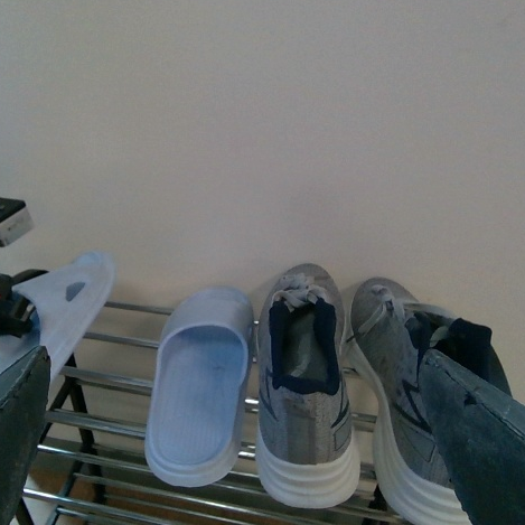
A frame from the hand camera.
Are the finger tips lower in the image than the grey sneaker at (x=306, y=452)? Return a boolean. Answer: false
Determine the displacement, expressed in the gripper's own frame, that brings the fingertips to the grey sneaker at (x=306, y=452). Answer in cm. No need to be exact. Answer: 7 centimeters right, then 21 centimeters down, then 13 centimeters forward
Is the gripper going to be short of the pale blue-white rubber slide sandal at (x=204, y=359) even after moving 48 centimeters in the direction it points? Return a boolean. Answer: false
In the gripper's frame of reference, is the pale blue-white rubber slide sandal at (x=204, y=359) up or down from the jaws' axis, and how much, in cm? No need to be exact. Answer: 25 centimeters down
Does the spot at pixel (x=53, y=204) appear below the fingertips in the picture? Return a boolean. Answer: false
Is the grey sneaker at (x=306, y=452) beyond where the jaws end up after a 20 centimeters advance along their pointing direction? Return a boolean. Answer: false
